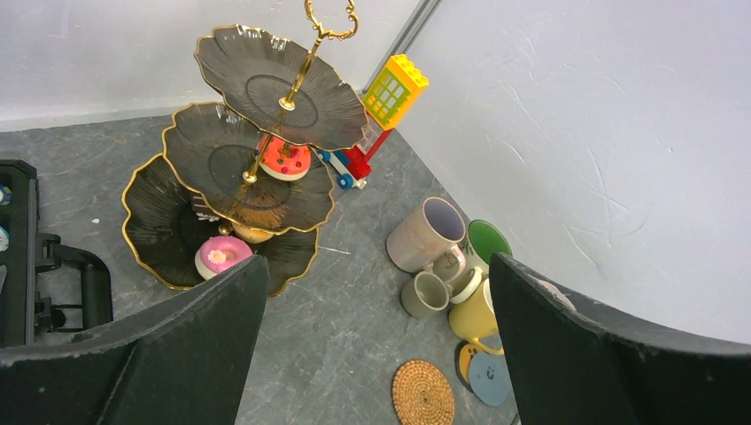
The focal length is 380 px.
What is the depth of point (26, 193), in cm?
38.4
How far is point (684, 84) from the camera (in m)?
0.601
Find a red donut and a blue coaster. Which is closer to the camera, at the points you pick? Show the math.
Red donut: pixel (286, 158), depth ≈ 46.6 cm
Blue coaster: pixel (489, 380), depth ≈ 62.6 cm
Depths: 46.6 < 62.6
Closer to the camera: red donut
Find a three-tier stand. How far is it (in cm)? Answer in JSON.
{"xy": [239, 72], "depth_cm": 36.2}
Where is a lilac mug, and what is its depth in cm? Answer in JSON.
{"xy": [426, 234], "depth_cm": 59.9}
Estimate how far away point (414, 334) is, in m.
0.605
